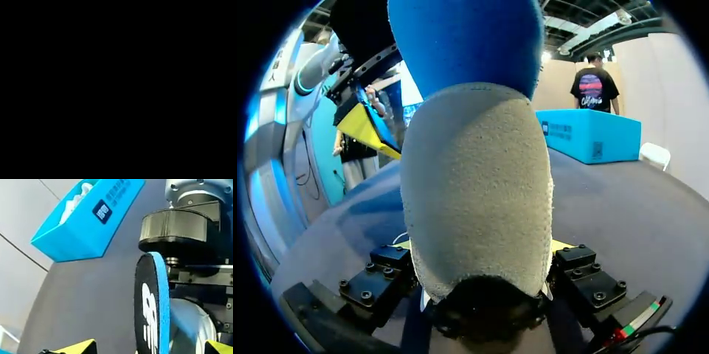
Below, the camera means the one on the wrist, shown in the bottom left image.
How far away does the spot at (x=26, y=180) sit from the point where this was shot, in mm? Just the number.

1485

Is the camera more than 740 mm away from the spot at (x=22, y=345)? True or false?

false

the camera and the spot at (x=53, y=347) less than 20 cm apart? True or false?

false

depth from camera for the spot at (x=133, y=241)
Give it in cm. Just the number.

40.1

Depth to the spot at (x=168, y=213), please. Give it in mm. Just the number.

119

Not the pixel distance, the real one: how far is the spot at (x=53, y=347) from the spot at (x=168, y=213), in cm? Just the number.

41.2

